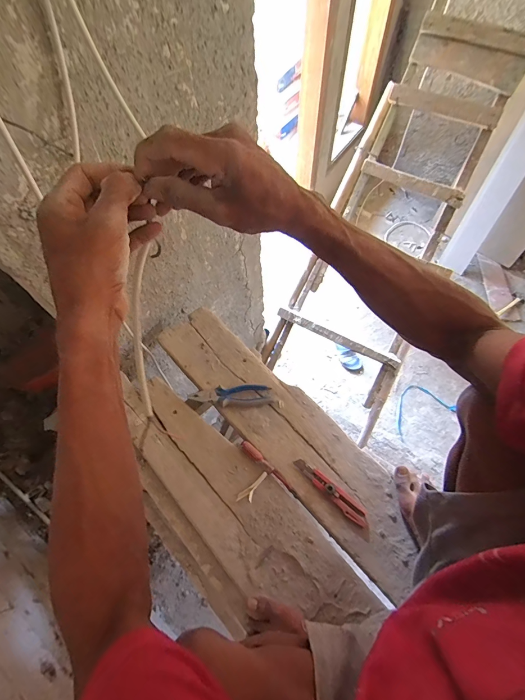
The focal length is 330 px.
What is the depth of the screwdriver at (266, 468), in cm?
69.1
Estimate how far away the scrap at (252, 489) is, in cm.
66.8
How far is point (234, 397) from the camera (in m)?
0.751
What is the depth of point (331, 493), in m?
0.658
